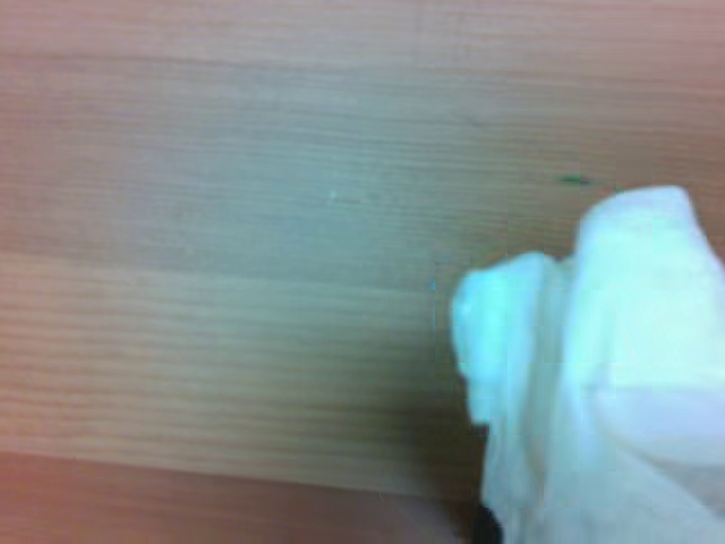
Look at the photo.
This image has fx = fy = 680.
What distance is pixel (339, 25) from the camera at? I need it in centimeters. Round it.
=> 15 cm
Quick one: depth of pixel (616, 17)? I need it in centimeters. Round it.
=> 15 cm
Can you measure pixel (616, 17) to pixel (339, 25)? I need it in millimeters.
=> 59 mm
